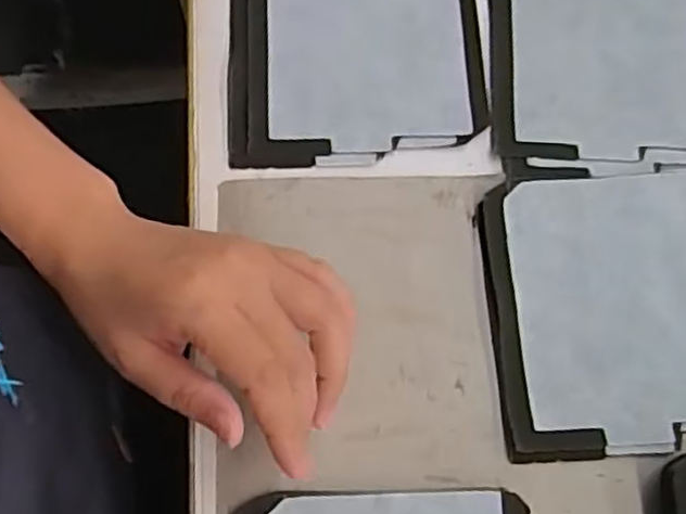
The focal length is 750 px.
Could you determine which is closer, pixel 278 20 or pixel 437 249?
pixel 437 249

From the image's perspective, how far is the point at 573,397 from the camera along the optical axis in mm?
354

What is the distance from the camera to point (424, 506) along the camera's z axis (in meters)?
0.332

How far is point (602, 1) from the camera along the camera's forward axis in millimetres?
433

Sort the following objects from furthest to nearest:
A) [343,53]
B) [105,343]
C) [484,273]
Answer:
1. [343,53]
2. [484,273]
3. [105,343]

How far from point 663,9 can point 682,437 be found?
23.8cm

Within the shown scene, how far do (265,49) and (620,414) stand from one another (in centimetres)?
26.5

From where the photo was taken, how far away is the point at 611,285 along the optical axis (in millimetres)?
372

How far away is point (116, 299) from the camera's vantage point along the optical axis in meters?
0.303

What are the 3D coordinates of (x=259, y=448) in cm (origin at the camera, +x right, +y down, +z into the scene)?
(-3.9, 8.9, 34.2)

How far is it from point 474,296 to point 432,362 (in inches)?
1.63

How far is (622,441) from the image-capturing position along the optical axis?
13.65 inches

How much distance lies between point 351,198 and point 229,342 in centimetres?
13.1

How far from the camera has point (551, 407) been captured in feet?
1.154

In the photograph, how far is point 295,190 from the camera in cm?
39.1

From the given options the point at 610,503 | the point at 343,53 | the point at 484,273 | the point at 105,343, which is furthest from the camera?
the point at 343,53

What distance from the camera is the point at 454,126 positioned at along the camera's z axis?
0.404 m

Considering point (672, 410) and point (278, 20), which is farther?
point (278, 20)

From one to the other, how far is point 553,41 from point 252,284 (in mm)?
235

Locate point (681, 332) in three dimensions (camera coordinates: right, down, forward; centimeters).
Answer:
(16.3, 3.7, 36.6)

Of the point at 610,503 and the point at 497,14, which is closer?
the point at 610,503

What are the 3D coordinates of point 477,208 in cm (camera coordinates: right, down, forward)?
(6.9, -2.4, 38.9)

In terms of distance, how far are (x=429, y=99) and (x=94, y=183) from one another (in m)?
0.182
